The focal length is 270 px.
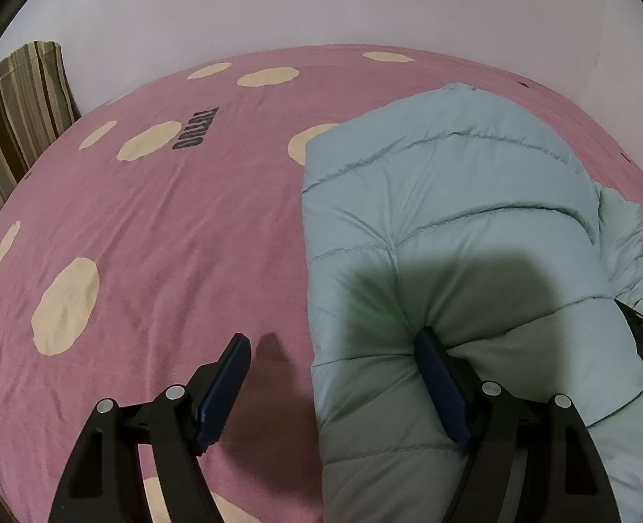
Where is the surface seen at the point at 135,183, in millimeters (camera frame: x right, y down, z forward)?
(-199, -82, 228)

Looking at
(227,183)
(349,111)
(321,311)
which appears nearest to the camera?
(321,311)

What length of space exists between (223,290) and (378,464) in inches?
4.75

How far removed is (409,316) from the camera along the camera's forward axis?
10.8 centimetres

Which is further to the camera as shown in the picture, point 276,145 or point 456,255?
point 276,145

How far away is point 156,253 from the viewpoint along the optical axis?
0.17 metres

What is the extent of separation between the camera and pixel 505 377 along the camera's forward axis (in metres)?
0.08

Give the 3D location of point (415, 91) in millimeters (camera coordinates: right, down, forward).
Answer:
(133, -247, 318)

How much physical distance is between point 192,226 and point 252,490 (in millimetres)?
173

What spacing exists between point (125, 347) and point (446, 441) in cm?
17.1

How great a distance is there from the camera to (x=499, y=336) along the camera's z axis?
8.8cm

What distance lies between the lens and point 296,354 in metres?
0.13

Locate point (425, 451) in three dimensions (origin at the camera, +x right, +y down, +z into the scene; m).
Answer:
(0.033, 0.061, 0.066)

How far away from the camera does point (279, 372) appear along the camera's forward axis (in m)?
0.12

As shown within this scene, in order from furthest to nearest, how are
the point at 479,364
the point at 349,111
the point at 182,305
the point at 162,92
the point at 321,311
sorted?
1. the point at 162,92
2. the point at 349,111
3. the point at 182,305
4. the point at 321,311
5. the point at 479,364

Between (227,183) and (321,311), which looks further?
(227,183)

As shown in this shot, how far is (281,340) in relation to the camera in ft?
0.43

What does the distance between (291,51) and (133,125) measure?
393 millimetres

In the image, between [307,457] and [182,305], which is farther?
[182,305]

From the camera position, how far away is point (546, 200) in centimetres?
8.7

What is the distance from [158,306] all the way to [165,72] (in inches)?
32.52

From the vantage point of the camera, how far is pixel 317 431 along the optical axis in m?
0.10

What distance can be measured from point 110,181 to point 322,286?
0.30 meters
